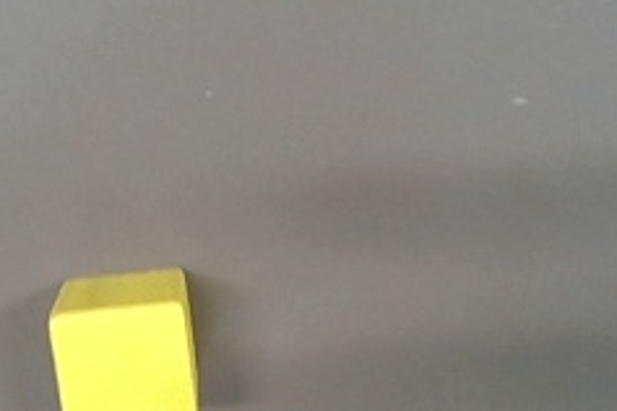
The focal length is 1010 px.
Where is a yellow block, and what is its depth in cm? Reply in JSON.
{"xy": [123, 342], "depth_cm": 36.2}
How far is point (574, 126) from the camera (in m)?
0.40
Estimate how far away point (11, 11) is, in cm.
38.6
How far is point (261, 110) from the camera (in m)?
0.40
